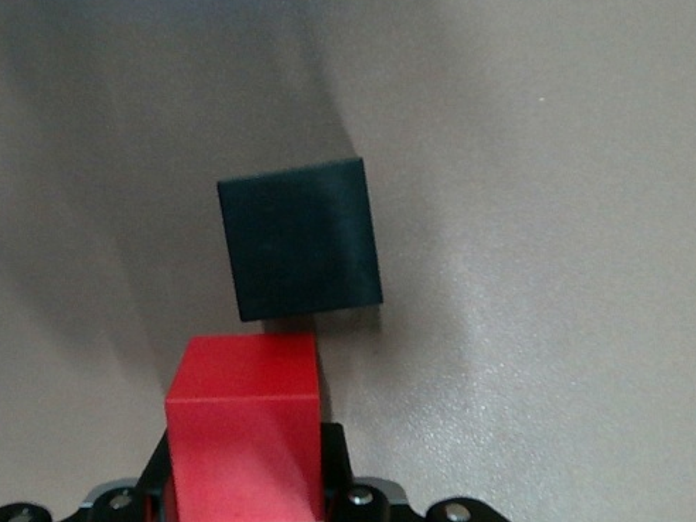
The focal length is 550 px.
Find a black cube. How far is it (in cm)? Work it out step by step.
Pixel: (300, 236)
Edge pixels: (228, 252), (372, 230)
Apparent size = √((372 - 228)² + (252 - 230)²) = 146 px
Physical size ≈ 3.6 cm
Depth = focal length × physical size / apparent size = 550 × 3.6 / 146 = 13.6 cm
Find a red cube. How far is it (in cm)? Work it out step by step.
Pixel: (246, 449)
Edge pixels: (168, 433), (320, 427)
Apparent size = √((320 - 168)² + (433 - 427)²) = 152 px
Physical size ≈ 3.6 cm
Depth = focal length × physical size / apparent size = 550 × 3.6 / 152 = 13.0 cm
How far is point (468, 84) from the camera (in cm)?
15.3
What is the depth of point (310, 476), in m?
0.131
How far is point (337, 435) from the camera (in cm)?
14.8
